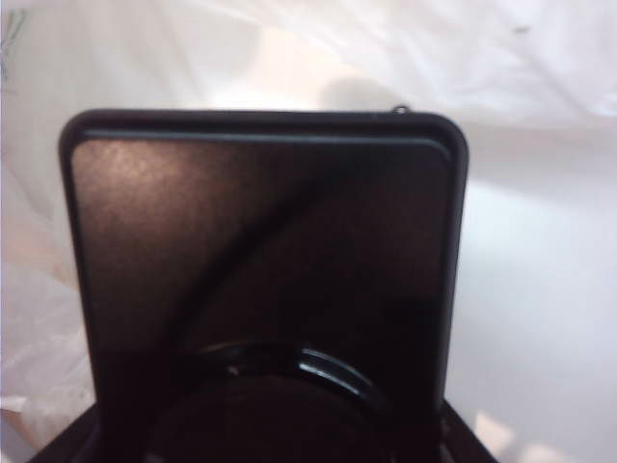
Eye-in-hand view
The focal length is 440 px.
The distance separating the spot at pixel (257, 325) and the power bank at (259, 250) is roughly 1.5 centimeters.
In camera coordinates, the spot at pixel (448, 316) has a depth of 8.3 centimeters.
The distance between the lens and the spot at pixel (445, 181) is 7.5 centimeters.
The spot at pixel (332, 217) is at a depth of 7.8 centimeters.
